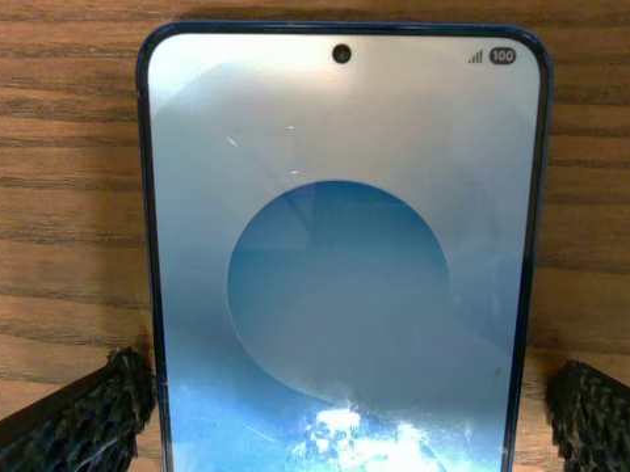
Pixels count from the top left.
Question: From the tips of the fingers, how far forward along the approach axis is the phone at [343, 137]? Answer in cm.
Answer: 0.9 centimeters.

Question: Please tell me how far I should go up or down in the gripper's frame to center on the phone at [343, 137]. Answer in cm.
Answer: Up: 5.4 centimeters.

